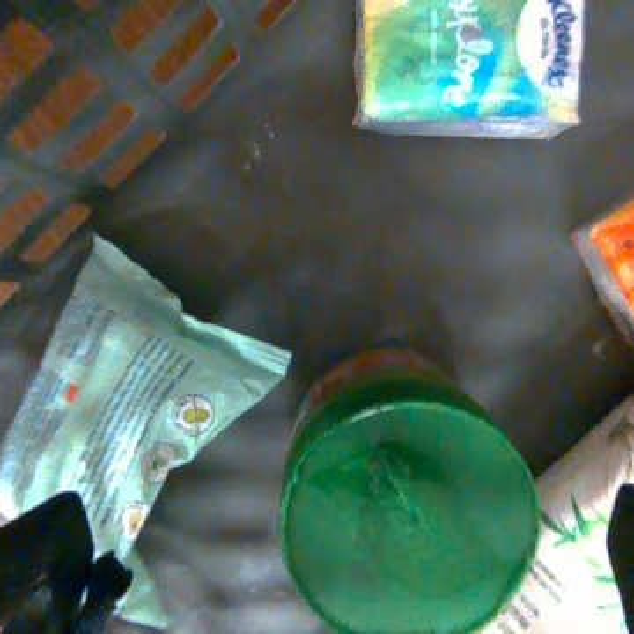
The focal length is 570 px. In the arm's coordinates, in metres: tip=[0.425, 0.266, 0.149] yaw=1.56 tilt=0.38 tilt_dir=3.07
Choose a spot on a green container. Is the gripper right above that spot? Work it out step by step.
Green container: at (409, 493)
Where the gripper would land: (346, 440)
Error right in the picture ≈ 0.015 m
Error up in the picture ≈ -0.013 m
Picture right, in the arm's axes = (cos(yaw), sin(yaw)) = (cos(1.56), sin(1.56)) = (0.011, 1.000)
Picture up, in the arm's axes = (-sin(yaw), cos(yaw)) = (-1.000, 0.011)
Move = error right × picture right + error up × picture up = 0.015 × (0.011, 1.000) + (-0.013) × (-1.000, 0.011) = (0.013, 0.015) m
Goal = tip + move = (0.425, 0.266) + (0.013, 0.015) = (0.438, 0.281) m
Length of the move = √(0.013² + 0.015²) = 0.01985 m
Lined up (within 0.02 m)? 0.01985 < 0.02, so yes
